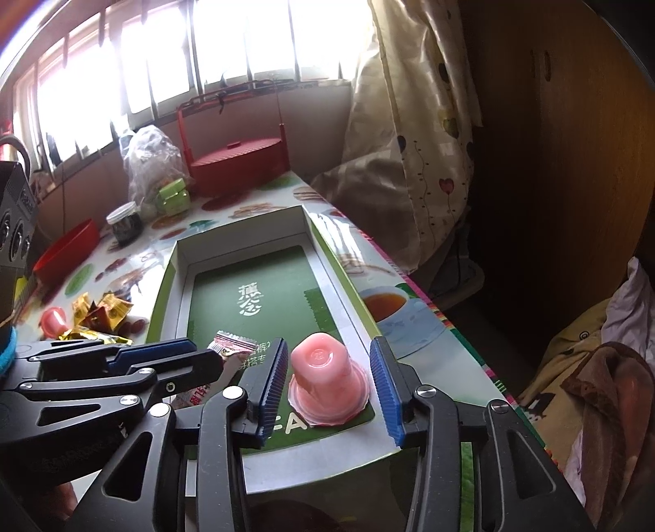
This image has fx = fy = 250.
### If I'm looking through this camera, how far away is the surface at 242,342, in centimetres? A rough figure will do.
Depth: 16 centimetres.

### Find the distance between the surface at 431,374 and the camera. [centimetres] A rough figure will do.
The camera is 14 centimetres from the surface at 431,374.

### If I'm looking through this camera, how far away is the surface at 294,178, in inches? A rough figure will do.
I'd say 19 inches.

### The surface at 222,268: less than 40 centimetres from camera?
yes

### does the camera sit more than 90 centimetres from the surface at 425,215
no

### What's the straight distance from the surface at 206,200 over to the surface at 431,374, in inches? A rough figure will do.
Approximately 19 inches.

